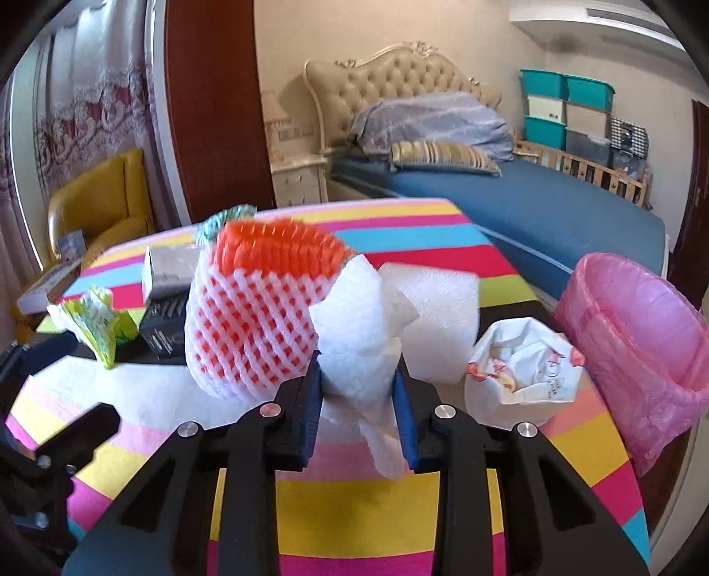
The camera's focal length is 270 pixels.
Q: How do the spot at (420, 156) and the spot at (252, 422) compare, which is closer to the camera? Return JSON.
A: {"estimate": "spot at (252, 422)"}
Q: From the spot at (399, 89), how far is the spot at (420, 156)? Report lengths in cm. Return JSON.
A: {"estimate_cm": 106.4}
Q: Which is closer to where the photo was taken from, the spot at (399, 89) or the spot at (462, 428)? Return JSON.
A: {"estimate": "spot at (462, 428)"}
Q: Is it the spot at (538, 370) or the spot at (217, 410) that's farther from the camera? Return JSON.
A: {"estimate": "spot at (217, 410)"}
